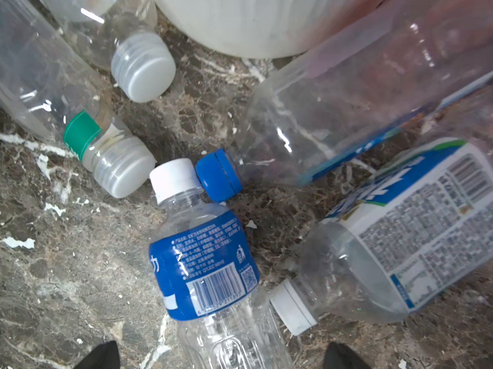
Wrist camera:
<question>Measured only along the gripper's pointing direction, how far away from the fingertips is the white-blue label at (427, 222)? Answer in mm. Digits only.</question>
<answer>48</answer>
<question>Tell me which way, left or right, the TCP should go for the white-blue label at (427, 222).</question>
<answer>right</answer>
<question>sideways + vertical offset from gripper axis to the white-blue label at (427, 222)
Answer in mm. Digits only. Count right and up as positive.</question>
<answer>(106, 27)</answer>
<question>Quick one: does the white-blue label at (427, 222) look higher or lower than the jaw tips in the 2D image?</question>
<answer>higher</answer>
